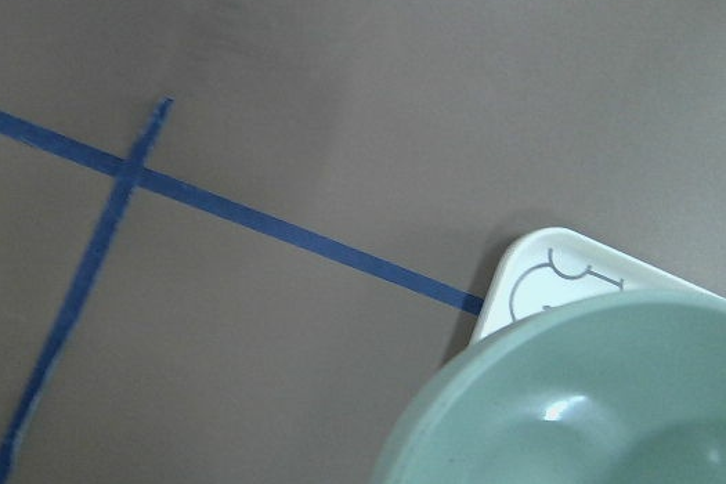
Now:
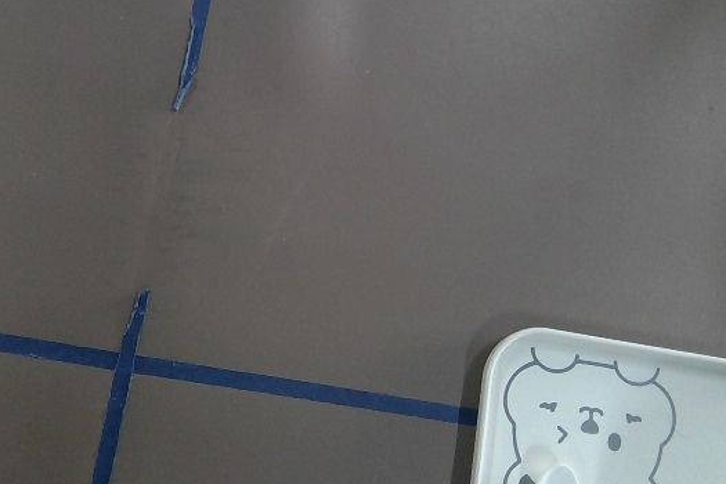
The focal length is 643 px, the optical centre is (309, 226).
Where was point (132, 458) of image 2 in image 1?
[120, 277]
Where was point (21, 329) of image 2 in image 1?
[15, 108]
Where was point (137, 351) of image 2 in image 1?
[145, 163]
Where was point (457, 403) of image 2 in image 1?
[464, 288]
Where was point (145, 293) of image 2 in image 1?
[167, 101]
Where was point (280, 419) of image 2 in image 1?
[285, 268]
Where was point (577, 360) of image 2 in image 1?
[588, 270]
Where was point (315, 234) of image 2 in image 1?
[361, 80]
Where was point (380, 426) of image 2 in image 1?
[386, 296]
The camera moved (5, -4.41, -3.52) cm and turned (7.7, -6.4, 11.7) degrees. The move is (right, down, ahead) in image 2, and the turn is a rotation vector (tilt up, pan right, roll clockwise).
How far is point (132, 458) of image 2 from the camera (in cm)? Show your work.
Same point in image 1: (120, 277)
Lens distortion: small
Corrected for the turn = (120, 277) rotated by (-7.7, 6.4, -11.7) degrees = (215, 393)
Disparity in x = 215 - 132 = 83 px
Pixels from centre = 215 - 309 = -94 px
Depth = (focal length * move right - pixels from centre * move ahead) / disparity = (643 * 5 - (-94) * (-3.52)) / 83 = (3215 - 330.88) / 83 = 2884.12 / 83 = 34.7 cm
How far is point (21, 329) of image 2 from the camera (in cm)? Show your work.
Same point in image 1: (15, 108)
Lens distortion: small
Corrected for the turn = (15, 108) rotated by (-7.7, 6.4, -11.7) degrees = (92, 250)
Disparity in y = 250 - 329 = -79 px
Pixels from centre = 250 - 226 = 24 px
Depth = (focal length * move down - pixels from centre * move ahead) / disparity = (643 * (-4.41) - 24 * (-3.52)) / (-79) = (-2835.63 - (-84.48)) / (-79) = -2751.15 / (-79) = 34.8 cm
